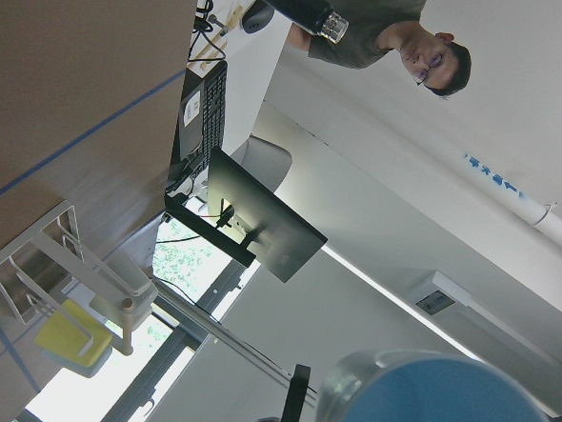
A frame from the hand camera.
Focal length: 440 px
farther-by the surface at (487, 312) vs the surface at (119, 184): 1.75 m.
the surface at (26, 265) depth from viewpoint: 0.64 m.
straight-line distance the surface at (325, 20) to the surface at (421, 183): 1.65 m.
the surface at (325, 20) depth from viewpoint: 0.88 m.
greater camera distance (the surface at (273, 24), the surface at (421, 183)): The surface at (421, 183).
